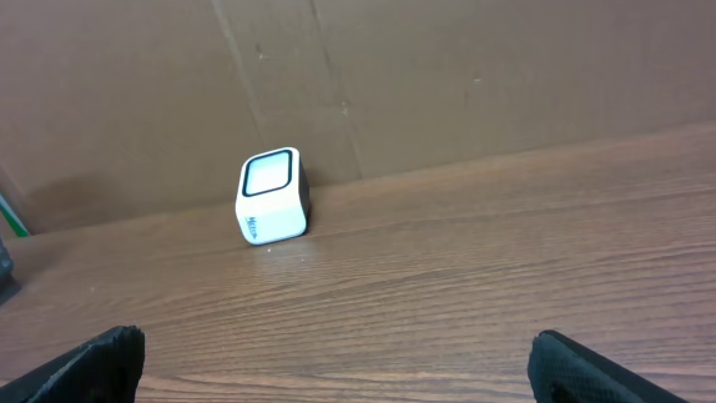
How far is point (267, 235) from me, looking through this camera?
53.2 centimeters

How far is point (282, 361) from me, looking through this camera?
34.6 centimeters

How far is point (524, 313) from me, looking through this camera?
32.7 centimeters

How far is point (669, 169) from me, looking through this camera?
45.1 centimeters

